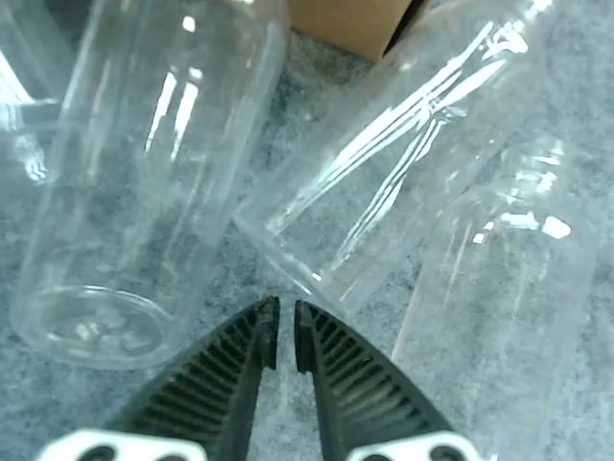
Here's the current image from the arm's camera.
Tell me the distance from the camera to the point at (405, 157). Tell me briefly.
Close to 141 millimeters.
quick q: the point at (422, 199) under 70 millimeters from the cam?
Nope
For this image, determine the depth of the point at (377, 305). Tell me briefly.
136 millimeters.
